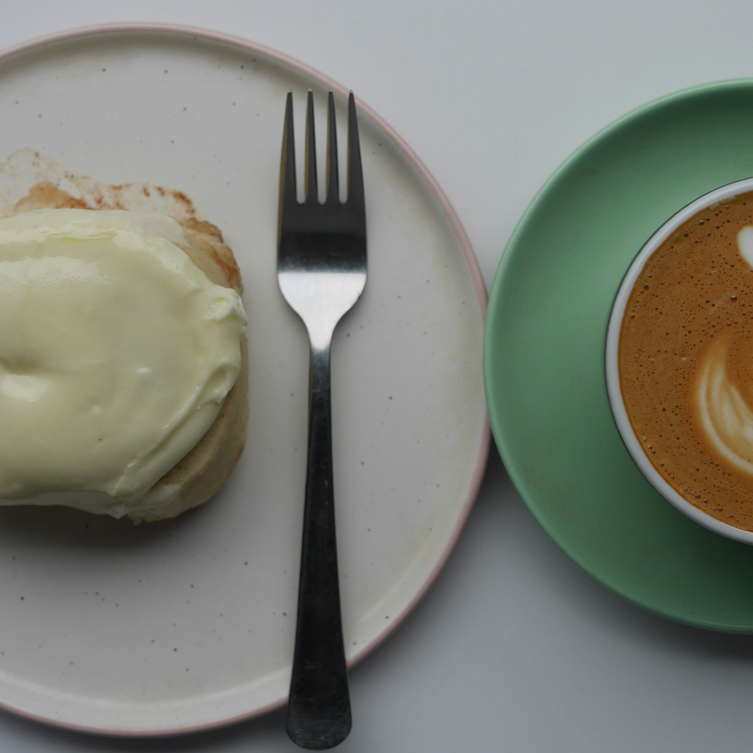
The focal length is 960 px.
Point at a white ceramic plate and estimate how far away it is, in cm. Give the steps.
Position in the image: (220, 554)
Edges: (65, 35), (204, 725)
Apparent span = √((204 − 65)² + (725 − 35)²) = 704 px
Real span ≈ 21.8 cm
Depth = focal length × real span / apparent span = 960 × 21.8 / 704 = 29.7 cm
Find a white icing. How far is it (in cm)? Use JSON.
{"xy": [69, 359], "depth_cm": 26.1}
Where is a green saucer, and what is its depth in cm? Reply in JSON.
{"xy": [573, 336], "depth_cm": 28.2}
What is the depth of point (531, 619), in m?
0.311
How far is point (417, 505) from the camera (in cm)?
29.8
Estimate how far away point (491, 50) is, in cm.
31.7
